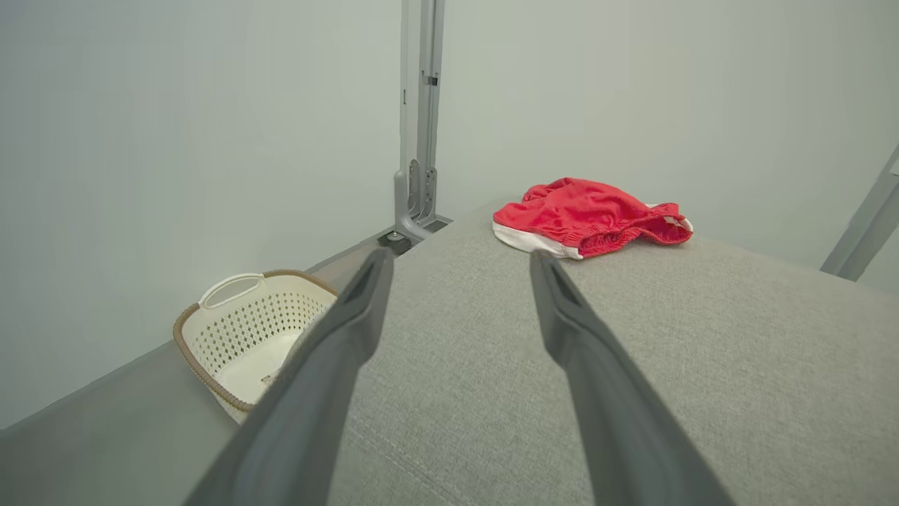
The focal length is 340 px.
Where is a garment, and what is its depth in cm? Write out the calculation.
Position in the image: (591, 217)
Endpoints: (501, 208), (692, 235)
Size in pixels = √((692 − 501)² + (235 − 208)²) = 193 px
Physical size ≈ 23.0 cm
Distance from the camera = focal length × physical size ÷ size in pixels = 340 × 23.0 ÷ 193 = 40.5 cm
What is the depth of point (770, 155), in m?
0.594
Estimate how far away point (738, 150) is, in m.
0.615
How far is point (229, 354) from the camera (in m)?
0.544
